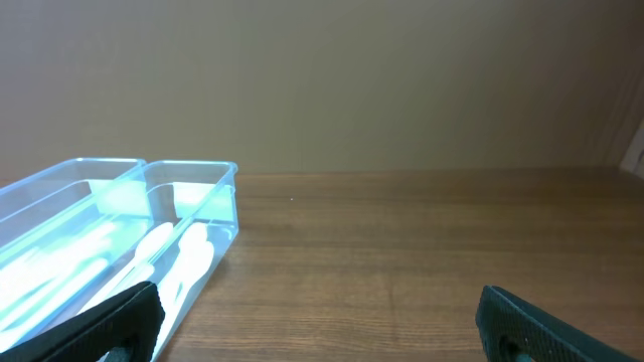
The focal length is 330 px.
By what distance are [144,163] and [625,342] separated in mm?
553

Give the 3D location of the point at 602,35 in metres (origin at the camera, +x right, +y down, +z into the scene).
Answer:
(0.453, -0.231, 0.518)

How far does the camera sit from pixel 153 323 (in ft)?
0.30

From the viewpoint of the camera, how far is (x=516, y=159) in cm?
61.6

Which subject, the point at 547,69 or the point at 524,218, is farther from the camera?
the point at 547,69

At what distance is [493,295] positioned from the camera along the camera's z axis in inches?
3.44

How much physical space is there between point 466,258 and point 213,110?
1.537 ft

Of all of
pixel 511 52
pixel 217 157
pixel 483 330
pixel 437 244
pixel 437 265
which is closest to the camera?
pixel 483 330

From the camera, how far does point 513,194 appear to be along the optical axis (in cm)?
53.1

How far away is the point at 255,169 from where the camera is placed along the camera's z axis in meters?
0.64

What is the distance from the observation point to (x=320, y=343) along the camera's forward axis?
11.47 inches

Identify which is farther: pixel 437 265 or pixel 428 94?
pixel 428 94

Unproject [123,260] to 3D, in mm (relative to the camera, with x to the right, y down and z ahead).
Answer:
(-243, 101, 402)

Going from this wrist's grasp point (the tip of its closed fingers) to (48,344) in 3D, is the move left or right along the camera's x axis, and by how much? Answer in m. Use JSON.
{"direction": "left", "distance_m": 0.049}

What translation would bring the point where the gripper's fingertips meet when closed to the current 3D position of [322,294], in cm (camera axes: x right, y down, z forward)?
(0.4, 8.6, 25.0)

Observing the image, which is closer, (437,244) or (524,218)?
(437,244)

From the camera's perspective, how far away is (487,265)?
0.38 meters

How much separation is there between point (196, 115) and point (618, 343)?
0.63 meters

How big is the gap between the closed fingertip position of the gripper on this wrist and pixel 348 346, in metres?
0.23

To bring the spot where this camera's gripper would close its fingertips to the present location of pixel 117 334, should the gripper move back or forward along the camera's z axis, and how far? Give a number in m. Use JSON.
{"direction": "back", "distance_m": 0.020}

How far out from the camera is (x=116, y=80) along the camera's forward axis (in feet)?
1.85

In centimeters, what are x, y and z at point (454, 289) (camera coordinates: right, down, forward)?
(14.4, 11.6, 34.5)

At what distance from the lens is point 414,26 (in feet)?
1.69

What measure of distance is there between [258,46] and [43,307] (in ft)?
1.46

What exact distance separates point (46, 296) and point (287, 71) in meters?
0.44

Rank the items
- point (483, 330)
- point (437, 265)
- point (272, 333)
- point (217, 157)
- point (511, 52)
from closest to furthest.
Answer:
1. point (483, 330)
2. point (272, 333)
3. point (437, 265)
4. point (511, 52)
5. point (217, 157)

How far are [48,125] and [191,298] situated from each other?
50.8cm
